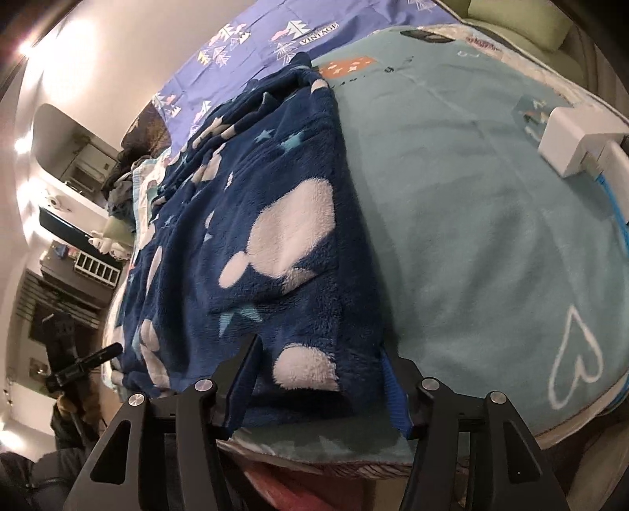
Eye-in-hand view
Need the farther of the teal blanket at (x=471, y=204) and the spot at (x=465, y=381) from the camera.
the teal blanket at (x=471, y=204)

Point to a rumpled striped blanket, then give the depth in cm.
rumpled striped blanket not found

